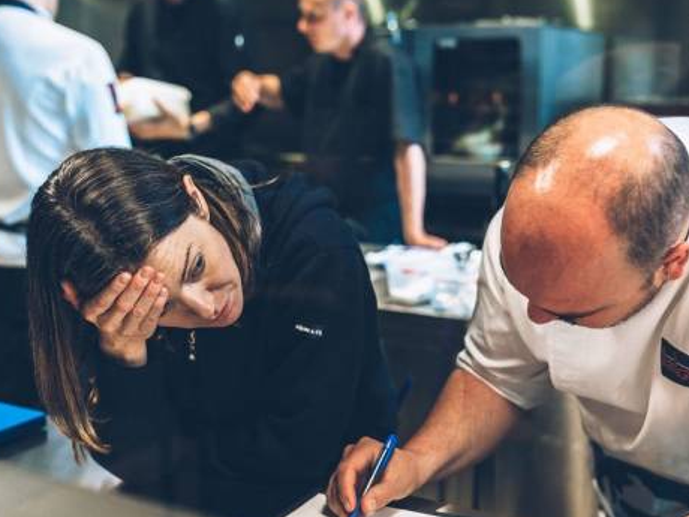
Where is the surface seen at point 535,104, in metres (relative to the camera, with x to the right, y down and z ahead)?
(0.63, -0.51, 3.24)

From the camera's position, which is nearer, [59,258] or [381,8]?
[59,258]

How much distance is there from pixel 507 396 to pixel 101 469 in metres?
0.57

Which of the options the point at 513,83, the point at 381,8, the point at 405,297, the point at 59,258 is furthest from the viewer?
the point at 381,8

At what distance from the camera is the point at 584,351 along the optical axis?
1.22 m

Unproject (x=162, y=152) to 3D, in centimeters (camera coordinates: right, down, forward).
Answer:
(-23, -14, 127)

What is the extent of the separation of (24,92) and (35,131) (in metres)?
0.07

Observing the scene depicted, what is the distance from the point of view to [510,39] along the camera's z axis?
327 centimetres

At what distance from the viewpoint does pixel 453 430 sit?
50.6 inches

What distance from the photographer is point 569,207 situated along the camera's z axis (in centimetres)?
93

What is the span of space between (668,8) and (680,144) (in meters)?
2.70

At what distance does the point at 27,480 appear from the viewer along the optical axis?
0.45 meters

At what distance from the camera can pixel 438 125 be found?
338cm

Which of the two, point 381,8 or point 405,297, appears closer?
point 405,297

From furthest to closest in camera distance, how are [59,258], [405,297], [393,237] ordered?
[393,237] > [405,297] > [59,258]

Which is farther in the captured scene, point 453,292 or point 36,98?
point 453,292

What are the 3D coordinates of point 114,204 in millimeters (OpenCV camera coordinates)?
(-236, -55, 1023)

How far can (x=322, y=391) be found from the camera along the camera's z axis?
3.91 ft

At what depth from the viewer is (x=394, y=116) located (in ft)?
8.76

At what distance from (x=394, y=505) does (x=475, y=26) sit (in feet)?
8.21

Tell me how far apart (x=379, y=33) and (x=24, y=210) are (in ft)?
6.34

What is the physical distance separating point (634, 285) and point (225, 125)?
4.08 feet

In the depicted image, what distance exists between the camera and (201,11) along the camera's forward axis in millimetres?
2991
